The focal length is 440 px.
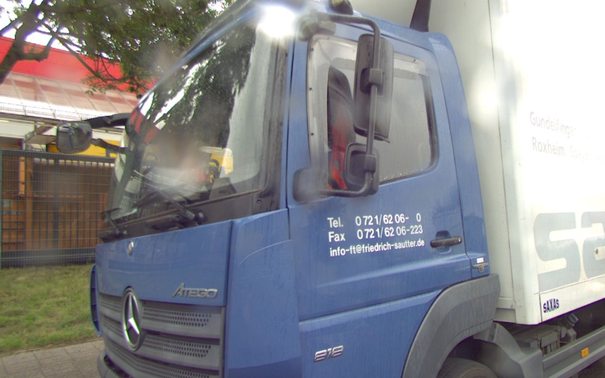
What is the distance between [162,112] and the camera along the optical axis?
2.99 meters

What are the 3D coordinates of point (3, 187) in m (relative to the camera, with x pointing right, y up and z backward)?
(-6.39, 0.02, -9.62)

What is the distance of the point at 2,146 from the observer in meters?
9.88

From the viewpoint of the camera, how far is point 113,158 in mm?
3443

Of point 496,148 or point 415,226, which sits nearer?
point 415,226

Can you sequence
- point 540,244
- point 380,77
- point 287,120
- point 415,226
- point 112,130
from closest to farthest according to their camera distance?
point 287,120, point 380,77, point 415,226, point 540,244, point 112,130

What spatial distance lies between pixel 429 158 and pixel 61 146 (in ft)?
7.83

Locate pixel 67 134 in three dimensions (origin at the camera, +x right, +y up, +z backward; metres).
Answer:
(-1.56, 0.35, -3.01)

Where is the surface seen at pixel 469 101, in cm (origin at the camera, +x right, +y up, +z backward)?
(104, 53, -280)

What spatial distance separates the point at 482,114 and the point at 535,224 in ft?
2.32

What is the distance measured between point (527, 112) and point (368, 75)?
132 centimetres

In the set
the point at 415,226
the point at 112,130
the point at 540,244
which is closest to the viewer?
the point at 415,226

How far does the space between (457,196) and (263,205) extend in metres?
1.24

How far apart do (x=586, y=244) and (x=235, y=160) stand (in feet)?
9.25

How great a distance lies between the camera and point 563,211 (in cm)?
282

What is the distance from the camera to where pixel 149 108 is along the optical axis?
286 centimetres

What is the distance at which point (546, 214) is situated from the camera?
2675 millimetres

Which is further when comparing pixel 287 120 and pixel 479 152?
pixel 479 152

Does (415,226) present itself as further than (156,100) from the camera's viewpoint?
No

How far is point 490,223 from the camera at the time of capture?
2.68 metres

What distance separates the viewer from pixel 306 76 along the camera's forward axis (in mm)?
2034

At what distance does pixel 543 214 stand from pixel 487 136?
1.85ft

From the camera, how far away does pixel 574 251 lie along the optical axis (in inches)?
113
